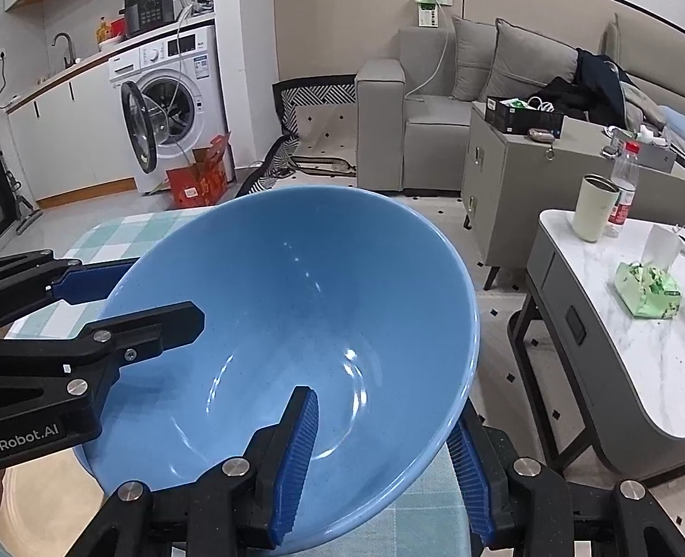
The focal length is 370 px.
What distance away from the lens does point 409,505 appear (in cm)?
24.3

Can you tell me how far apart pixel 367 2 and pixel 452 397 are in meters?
2.159

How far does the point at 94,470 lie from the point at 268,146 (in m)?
2.008

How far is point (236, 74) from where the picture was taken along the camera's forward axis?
146.6 cm

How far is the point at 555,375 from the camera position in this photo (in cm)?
80.6

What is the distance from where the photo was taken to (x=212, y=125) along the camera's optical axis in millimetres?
1603

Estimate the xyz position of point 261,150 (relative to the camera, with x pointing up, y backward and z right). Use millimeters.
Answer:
(670, -1810, -431)

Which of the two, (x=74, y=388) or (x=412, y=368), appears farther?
(x=412, y=368)

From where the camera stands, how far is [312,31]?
173.7cm

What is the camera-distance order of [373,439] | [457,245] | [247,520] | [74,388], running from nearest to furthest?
[247,520], [74,388], [373,439], [457,245]

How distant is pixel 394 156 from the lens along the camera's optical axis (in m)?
1.431

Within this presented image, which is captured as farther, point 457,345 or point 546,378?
point 546,378

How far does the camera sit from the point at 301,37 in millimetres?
1770

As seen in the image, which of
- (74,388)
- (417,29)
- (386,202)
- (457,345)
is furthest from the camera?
(417,29)

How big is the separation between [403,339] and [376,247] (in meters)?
0.045

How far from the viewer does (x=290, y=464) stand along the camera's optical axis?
0.081 meters

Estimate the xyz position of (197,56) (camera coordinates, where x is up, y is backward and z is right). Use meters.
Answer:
(1.023, -1.362, -0.684)

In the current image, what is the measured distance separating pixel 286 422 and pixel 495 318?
3.271 ft

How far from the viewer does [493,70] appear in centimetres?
138.7

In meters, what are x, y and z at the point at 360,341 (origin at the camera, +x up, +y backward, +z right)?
(-0.031, -0.178, 0.009)

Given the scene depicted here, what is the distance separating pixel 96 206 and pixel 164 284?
2.318m

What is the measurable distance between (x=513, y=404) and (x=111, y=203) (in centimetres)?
227.9

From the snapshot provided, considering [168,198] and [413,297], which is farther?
[168,198]
